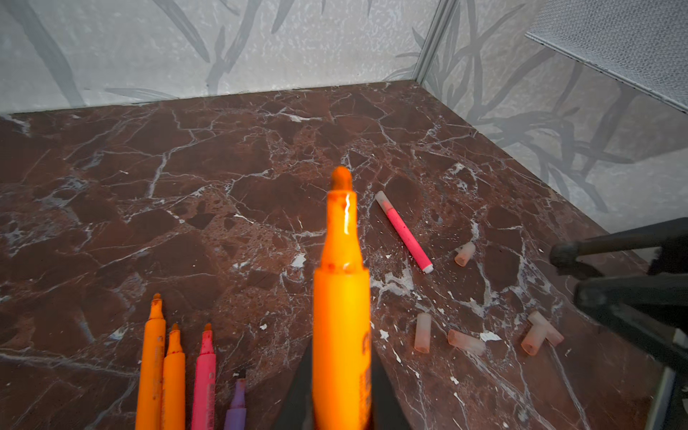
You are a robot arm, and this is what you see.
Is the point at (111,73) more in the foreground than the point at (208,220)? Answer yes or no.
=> No
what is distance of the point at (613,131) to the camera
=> About 47.8 cm
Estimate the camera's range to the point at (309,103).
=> About 51.7 cm
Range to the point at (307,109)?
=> About 50.4 cm
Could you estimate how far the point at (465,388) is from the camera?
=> About 24.8 cm
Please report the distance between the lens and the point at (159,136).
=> About 36.8 cm
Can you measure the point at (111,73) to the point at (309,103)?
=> About 32.9 cm
